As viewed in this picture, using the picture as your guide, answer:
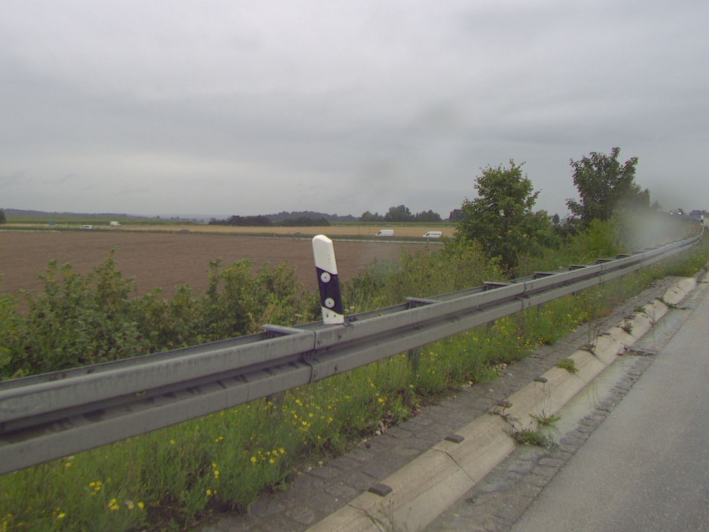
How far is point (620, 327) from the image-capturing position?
8883mm

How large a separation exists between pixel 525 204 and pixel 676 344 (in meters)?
15.1

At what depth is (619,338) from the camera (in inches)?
330

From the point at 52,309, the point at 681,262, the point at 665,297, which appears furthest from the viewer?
the point at 681,262

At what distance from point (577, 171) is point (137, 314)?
32.2 meters

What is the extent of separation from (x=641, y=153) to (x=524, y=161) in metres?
15.7

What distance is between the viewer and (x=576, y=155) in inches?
1432

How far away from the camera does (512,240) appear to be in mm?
25019

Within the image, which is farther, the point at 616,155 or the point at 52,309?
the point at 616,155

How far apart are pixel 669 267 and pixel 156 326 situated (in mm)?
14413

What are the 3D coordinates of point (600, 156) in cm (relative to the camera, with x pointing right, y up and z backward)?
(1372, 607, -3690)

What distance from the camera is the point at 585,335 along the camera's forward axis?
8.29 metres

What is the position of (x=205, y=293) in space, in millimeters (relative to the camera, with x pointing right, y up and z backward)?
(-2570, -470, -10264)

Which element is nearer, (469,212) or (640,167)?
(469,212)

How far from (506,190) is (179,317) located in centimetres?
1684

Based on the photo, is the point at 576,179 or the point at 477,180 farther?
the point at 576,179

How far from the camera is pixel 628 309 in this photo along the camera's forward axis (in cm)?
1068

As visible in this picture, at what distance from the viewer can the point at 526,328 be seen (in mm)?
8347

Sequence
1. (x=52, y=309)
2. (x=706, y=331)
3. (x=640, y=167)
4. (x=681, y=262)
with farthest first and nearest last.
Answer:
(x=640, y=167), (x=681, y=262), (x=706, y=331), (x=52, y=309)

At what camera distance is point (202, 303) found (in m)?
10.0

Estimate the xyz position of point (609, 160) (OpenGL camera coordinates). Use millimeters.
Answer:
(14021, 5769, -36426)

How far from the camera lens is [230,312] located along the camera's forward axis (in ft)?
31.6

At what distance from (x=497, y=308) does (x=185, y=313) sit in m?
6.00
